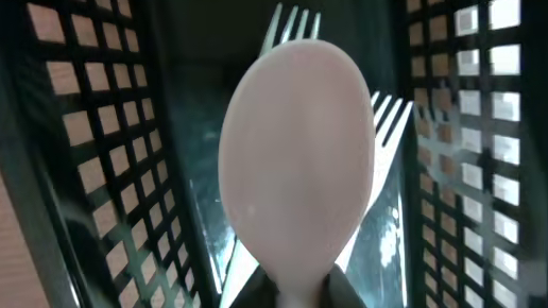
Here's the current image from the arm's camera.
Which is at a greater distance from the camera, the forks at (x=389, y=118) or the spot at pixel (x=510, y=191)? the forks at (x=389, y=118)
At what distance from the camera does the spot at pixel (x=117, y=175) appear? Use centimeters. 10.5 cm
Guess how far the spot at pixel (x=44, y=17) is from the lens. Use centimeters. 8.5 cm
I need the depth offset of the spot at pixel (x=154, y=14) relative to the spot at pixel (x=547, y=259), please. Use centimeters. 5.8 cm
Estimate the camera's range to the spot at pixel (x=228, y=255). Use centimeters. 16.8 cm
